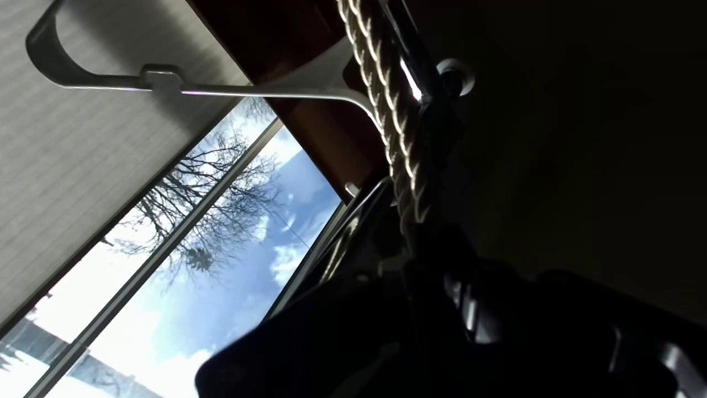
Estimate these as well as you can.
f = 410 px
Can you see whether the spot at <54, 156> or the spot at <110, 376> is farther from the camera?

the spot at <110, 376>

Find the depth of the spot at <72, 214>. No need to be exact.

about 744 millimetres

Let me know the depth of the spot at <145, 167>. No need to be exact.

about 830 millimetres

For this image, determine the depth of the spot at <23, 277>. No need to be exact.

about 697 millimetres

Given the spot at <51, 231> and the spot at <207, 141>, return the one closer to the camera.

the spot at <51, 231>

Length of the straight line joining the spot at <72, 214> and the spot at <110, 376>? No need to be exact.

about 376 millimetres

